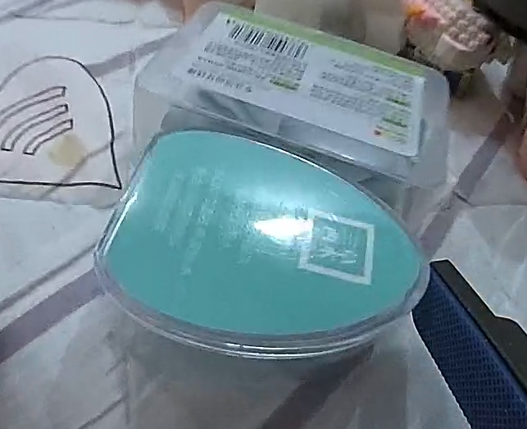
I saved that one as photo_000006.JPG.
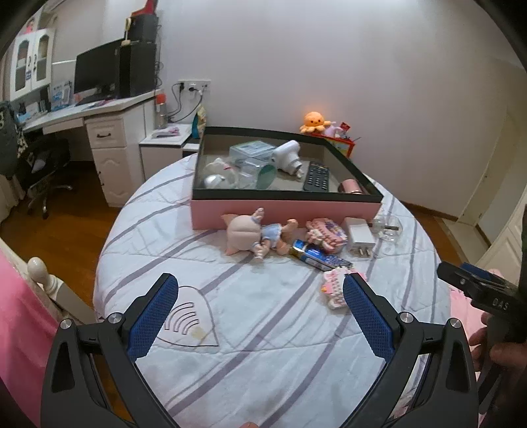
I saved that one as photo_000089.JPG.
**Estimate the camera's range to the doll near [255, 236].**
approximately 21.7 cm

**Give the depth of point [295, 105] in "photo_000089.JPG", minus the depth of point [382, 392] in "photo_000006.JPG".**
115.7 cm

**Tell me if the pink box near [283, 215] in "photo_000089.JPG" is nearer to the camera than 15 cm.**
no

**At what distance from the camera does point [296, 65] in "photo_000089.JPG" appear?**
approximately 108.7 cm

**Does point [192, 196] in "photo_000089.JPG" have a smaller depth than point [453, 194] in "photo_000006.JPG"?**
no

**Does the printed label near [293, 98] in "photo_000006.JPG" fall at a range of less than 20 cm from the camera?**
yes

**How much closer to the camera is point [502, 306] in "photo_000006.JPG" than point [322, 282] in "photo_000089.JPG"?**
7.2 cm

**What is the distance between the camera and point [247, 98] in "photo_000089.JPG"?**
approximately 124.9 cm

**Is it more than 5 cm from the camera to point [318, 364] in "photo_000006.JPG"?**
yes

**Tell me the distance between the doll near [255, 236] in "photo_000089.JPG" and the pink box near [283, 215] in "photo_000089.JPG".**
approximately 5.6 cm

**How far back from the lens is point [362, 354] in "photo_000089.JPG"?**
approximately 14.7 cm

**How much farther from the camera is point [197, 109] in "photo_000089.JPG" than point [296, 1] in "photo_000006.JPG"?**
101.1 cm

